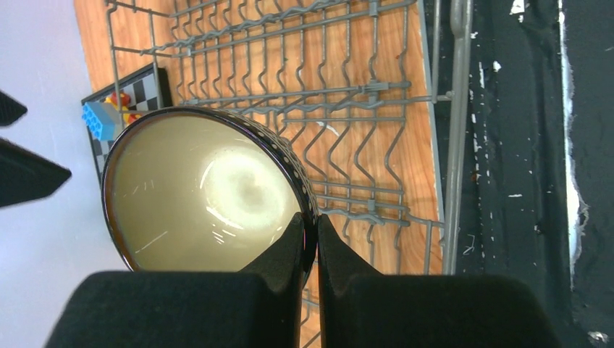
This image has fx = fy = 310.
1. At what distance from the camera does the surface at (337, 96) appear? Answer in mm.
approximately 332 millimetres
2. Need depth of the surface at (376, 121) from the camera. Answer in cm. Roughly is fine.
approximately 31 centimetres
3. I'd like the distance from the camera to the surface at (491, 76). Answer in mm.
approximately 250 millimetres
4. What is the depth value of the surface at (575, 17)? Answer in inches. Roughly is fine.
approximately 8 inches
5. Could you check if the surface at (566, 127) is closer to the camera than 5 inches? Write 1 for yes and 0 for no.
0
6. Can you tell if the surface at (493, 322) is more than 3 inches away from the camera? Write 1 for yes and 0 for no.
0
